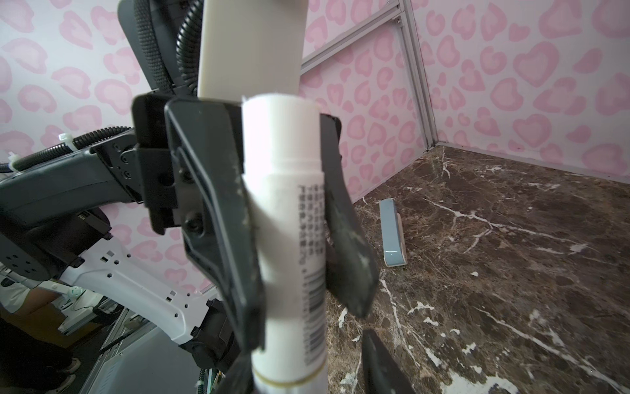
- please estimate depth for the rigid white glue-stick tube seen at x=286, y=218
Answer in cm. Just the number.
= 5.9
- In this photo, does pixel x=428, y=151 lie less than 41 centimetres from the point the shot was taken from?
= nope
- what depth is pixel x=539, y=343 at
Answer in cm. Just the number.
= 27.9
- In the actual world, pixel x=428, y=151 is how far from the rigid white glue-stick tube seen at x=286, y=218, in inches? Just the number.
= 32.9
